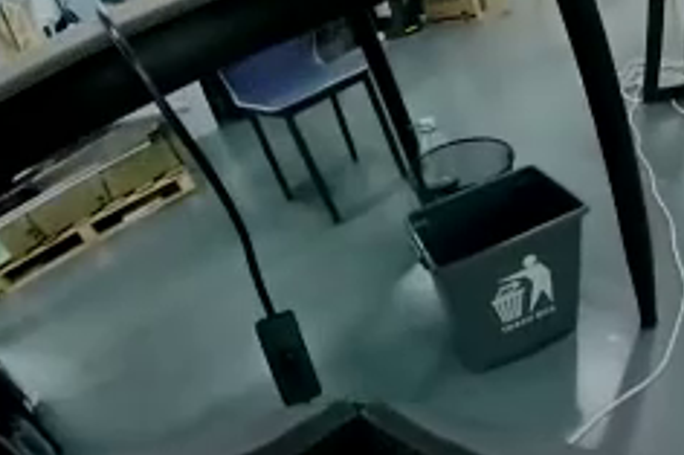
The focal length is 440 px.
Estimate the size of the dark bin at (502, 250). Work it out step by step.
Real span ≈ 31.3 cm
Edges: (484, 184), (545, 344)
Span in pixels = √((545 - 484)² + (344 - 184)²) = 171 px
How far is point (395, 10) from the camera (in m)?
3.827
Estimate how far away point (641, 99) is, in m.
1.421
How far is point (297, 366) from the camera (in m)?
0.264
